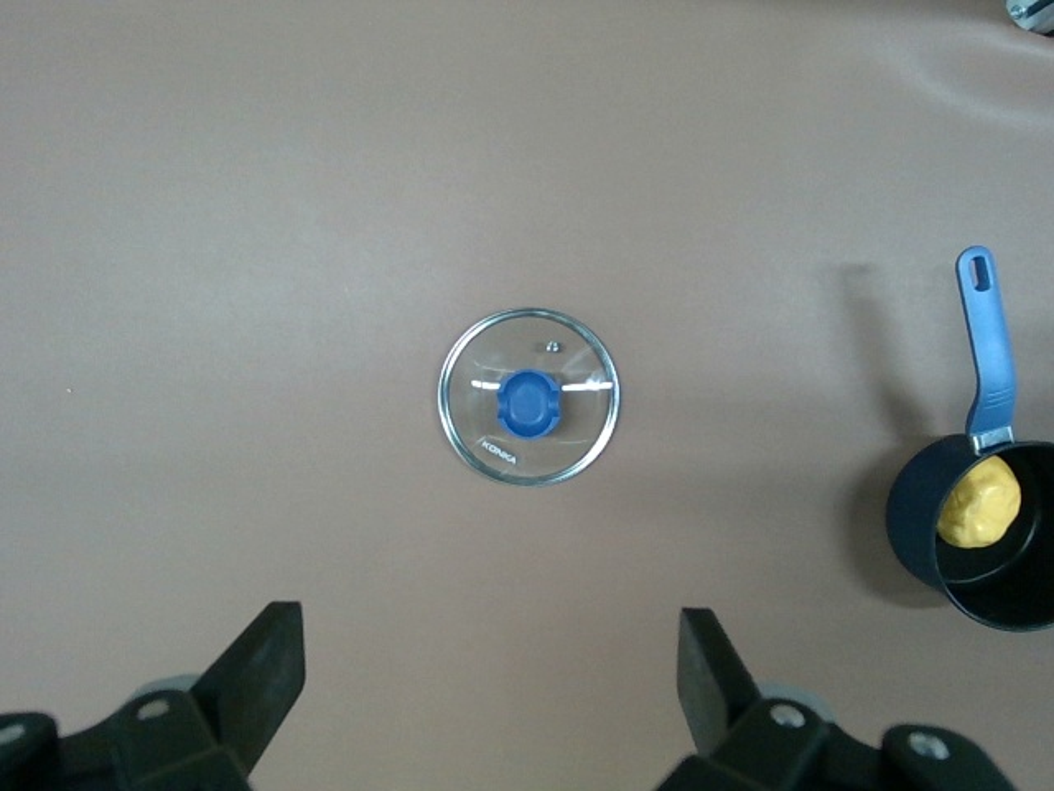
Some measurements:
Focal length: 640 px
Input: Which is nearer to bumping into the top border of the picture: the lid @ (x=529, y=383) or the yellow potato @ (x=982, y=506)?
Output: The lid.
Input: Split the photo with one vertical cut so the yellow potato @ (x=982, y=506) and the lid @ (x=529, y=383) land in different parts: is the yellow potato @ (x=982, y=506) in the right or left part?
Output: Right.
Input: If the yellow potato @ (x=982, y=506) and the lid @ (x=529, y=383) traded places in a tray, with the lid @ (x=529, y=383) moving to where the yellow potato @ (x=982, y=506) is, which way in the image would the lid @ (x=529, y=383) move, left or right?
Output: Right.
Input: Comparing the yellow potato @ (x=982, y=506) with the lid @ (x=529, y=383), is it an error to call the yellow potato @ (x=982, y=506) the larger one?
Output: Yes.
